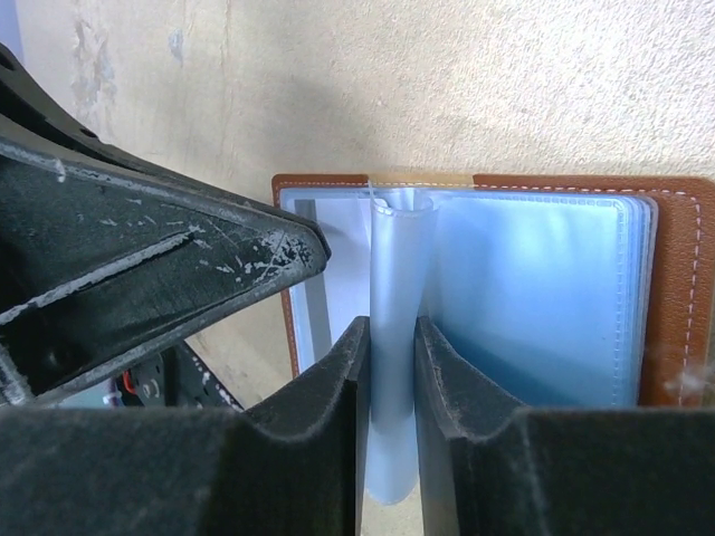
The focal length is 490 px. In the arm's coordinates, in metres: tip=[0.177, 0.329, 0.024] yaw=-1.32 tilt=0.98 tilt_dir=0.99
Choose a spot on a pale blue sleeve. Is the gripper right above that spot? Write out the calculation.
Pale blue sleeve: at (397, 269)
Spot straight below the gripper: (425, 314)
Error right in the image ~ 0.008 m, after correcting for the viewing angle (in raw pixels, the point is left of the landing spot)
Error up in the image ~ 0.020 m
Image right, in the arm's axes = (cos(yaw), sin(yaw)) = (cos(-1.32), sin(-1.32)) = (0.248, -0.969)
Image up, in the arm's axes = (-sin(yaw), cos(yaw)) = (0.969, 0.248)
Move = error right * image right + error up * image up = 0.008 * (0.248, -0.969) + 0.020 * (0.969, 0.248) = (0.021, -0.003) m
Goal = tip + move = (0.177, 0.329) + (0.021, -0.003) = (0.198, 0.326) m
Distance to move = sqrt(0.021**2 + (-0.003)**2) = 0.021 m
Lined up (within 0.02 m)? 0.021 >= 0.02, so no
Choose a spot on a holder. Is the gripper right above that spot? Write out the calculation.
Holder: at (678, 280)
Spot straight below the gripper: (425, 314)
Error right in the image ~ 0.075 m
Error up in the image ~ 0.026 m
Image right, in the arm's axes = (cos(yaw), sin(yaw)) = (cos(-1.32), sin(-1.32)) = (0.248, -0.969)
Image up, in the arm's axes = (-sin(yaw), cos(yaw)) = (0.969, 0.248)
Move = error right * image right + error up * image up = 0.075 * (0.248, -0.969) + 0.026 * (0.969, 0.248) = (0.044, -0.066) m
Goal = tip + move = (0.177, 0.329) + (0.044, -0.066) = (0.221, 0.263) m
Distance to move = sqrt(0.044**2 + (-0.066)**2) = 0.079 m
Lined up (within 0.02 m)? 0.079 >= 0.02, so no
